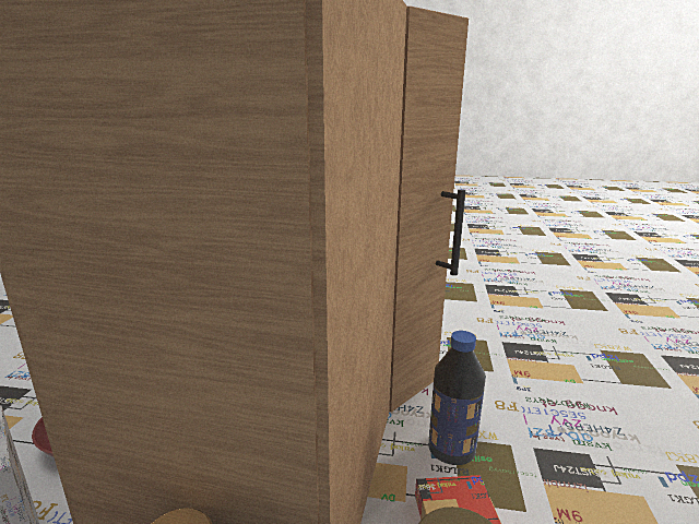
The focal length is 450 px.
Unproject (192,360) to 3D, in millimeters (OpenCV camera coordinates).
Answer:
(-114, 72, 327)

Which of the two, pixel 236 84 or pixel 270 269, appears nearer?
pixel 236 84

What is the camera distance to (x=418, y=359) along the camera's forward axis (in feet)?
2.30

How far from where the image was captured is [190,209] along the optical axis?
11.18 inches

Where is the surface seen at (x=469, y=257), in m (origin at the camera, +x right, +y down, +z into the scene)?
(0.354, -0.015, 1.334)

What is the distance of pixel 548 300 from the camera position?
105.8cm

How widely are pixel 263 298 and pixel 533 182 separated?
2.42 metres

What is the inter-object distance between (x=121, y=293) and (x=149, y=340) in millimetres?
39

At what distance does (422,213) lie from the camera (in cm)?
60.8

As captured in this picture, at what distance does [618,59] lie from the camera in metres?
2.31

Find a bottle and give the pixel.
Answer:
(457,402)

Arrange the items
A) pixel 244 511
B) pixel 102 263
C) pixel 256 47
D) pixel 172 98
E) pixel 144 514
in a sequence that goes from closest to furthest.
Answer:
pixel 256 47 → pixel 172 98 → pixel 102 263 → pixel 244 511 → pixel 144 514

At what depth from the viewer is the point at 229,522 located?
379 mm

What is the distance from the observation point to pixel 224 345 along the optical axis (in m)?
0.32

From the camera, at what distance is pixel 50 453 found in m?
0.56

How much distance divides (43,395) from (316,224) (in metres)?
0.30

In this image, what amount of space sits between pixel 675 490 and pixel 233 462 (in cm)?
54.6

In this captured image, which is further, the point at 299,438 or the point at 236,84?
the point at 299,438
